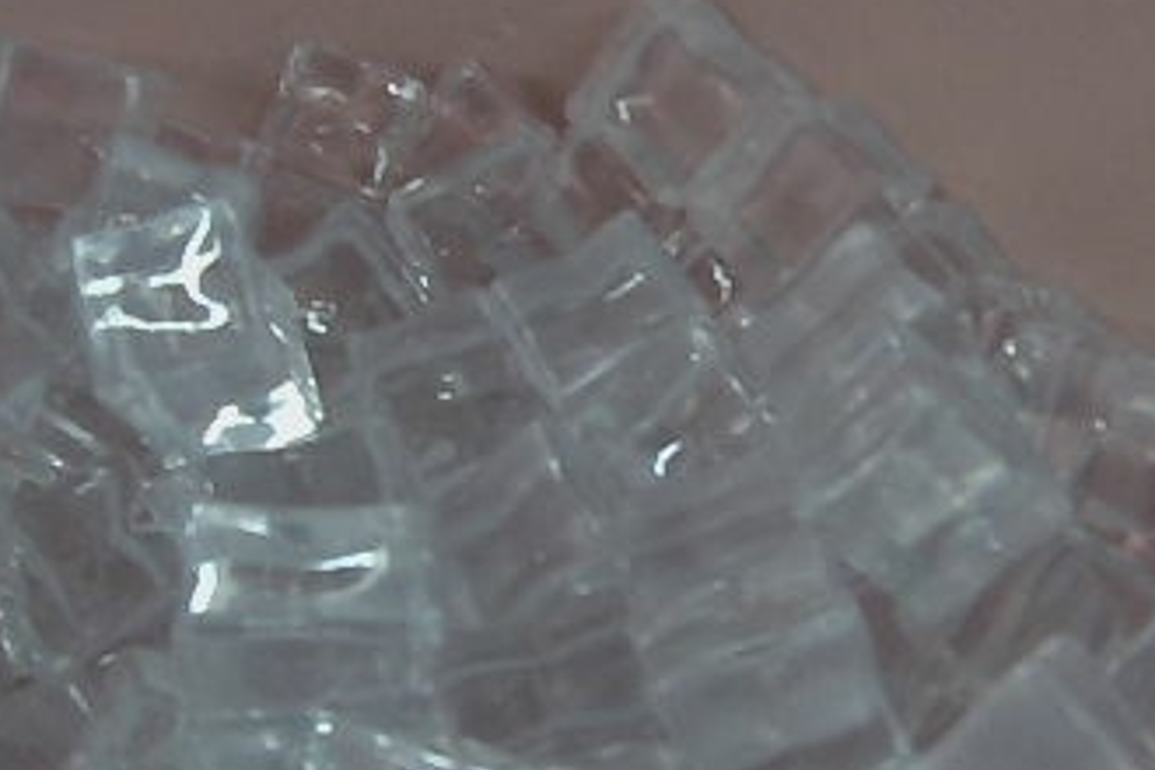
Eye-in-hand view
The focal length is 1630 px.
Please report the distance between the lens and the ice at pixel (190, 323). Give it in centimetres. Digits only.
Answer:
18.9
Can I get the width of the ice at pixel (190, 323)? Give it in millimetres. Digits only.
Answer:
24
